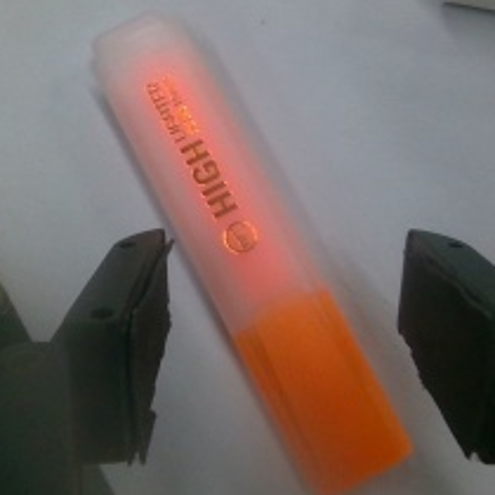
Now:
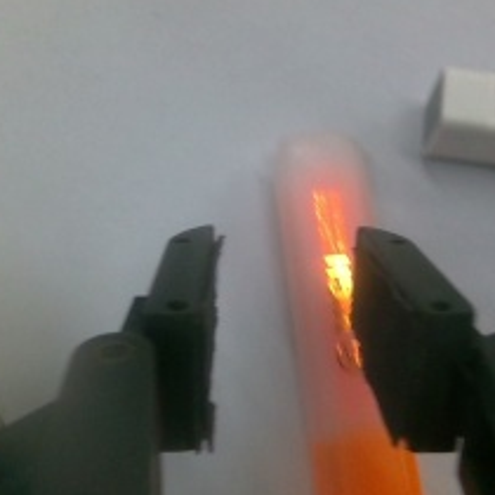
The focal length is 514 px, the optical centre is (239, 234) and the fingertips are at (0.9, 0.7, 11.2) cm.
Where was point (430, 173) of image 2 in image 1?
[447, 21]
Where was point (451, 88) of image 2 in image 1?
out of view
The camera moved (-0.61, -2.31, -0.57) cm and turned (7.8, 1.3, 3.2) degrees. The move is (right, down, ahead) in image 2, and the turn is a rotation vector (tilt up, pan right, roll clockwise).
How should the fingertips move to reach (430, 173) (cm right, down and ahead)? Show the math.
Same point in image 1: (447, 21)
Lens distortion: small
Corrected for the turn = (447, 21) rotated by (-7.8, -1.3, -3.2) degrees = (415, 90)
Shift in y = 90 − 173 = -83 px
Pixels from centre = 90 − 234 = -144 px
Depth = (focal length × move down − pixels from centre × move ahead) ÷ shift = (514 × (-2.31) − (-144) × (-0.57)) ÷ (-83) = (-1187.34 − 82.08) ÷ (-83) = -1269.42 ÷ (-83) = 15.3 cm
Right of the camera = (x − centre x) × depth ÷ focal length = (430 − 239) × 15.3 ÷ 514 = 5.7 cm
Down from the camera = (y − centre y) × depth ÷ focal length = (173 − 234) × 15.3 ÷ 514 = -1.8 cm
From the fingertips = (right, down, depth) − fingertips = (5.7, -1.8, 15.3) − (0.9, 0.7, 11.2) = (4.8, -2.5, 4.1) cm
Between the fingers? no
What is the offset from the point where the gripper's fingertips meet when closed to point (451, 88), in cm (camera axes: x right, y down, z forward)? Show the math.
Same point in image 1: out of view, so can't triangulate
Depth ≈ 14.0 cm
Right of the camera = (x − centre x) × depth ÷ focal length = (451 − 239) × 14.0 ÷ 514 = 5.8 cm
Down from the camera = (y − centre y) × depth ÷ focal length = (88 − 234) × 14.0 ÷ 514 = -4.0 cm
From the fingertips = (right, down, depth) − fingertips = (5.8, -4.0, 14.0) − (0.9, 0.7, 11.2) = (4.9, -4.7, 2.8) cm
Between the fingers? no
